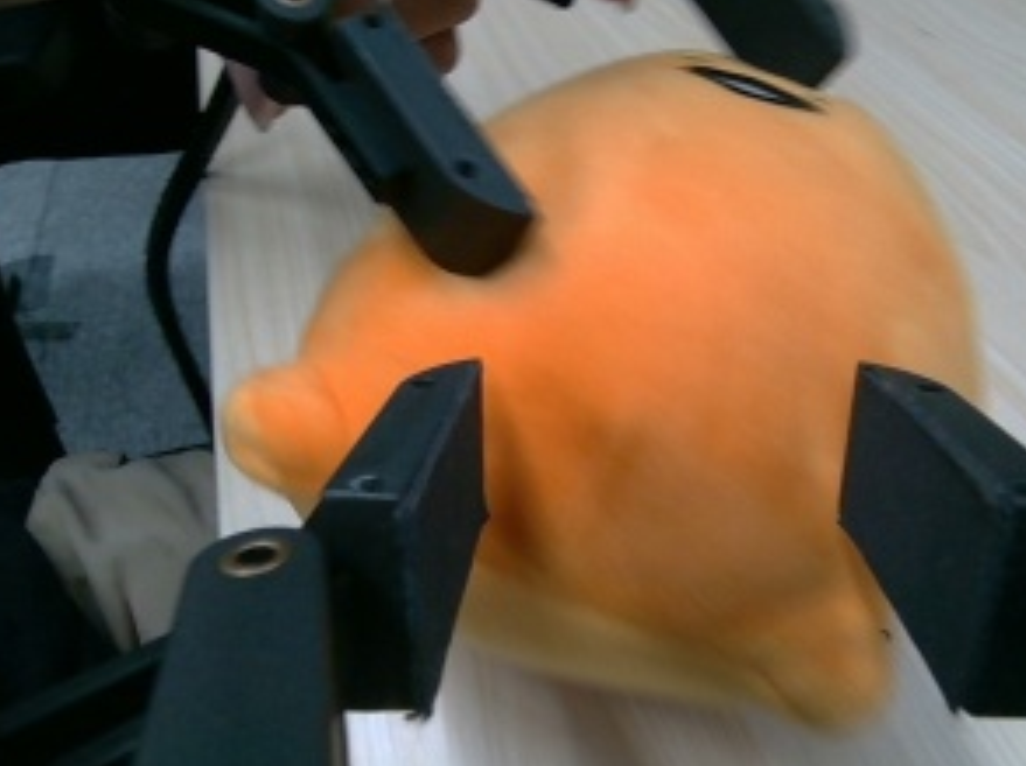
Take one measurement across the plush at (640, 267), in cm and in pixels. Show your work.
True size ≈ 12.1 cm
Opposite edges: (522, 664), (704, 54)
Size in pixels = √((704 - 522)² + (664 - 54)²) = 637 px
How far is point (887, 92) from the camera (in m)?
0.339
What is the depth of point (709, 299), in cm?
11.7
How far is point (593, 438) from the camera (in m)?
0.117
